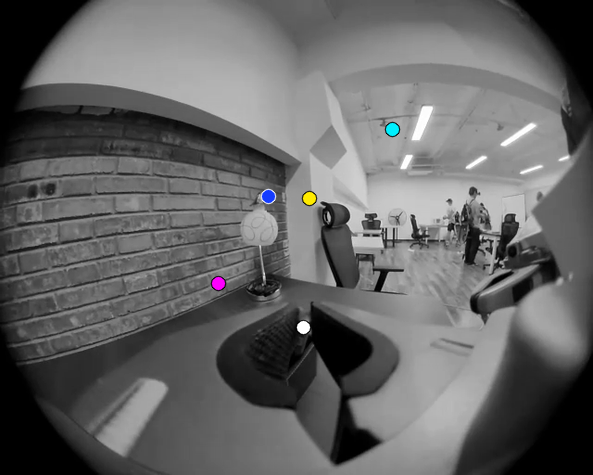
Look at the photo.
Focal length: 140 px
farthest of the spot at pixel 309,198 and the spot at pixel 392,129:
the spot at pixel 392,129
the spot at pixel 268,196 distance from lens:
76.8 cm
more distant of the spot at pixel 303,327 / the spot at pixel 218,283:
the spot at pixel 218,283
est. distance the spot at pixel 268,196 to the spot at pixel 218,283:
51.7 cm
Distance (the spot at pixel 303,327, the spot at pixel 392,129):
430.8 cm
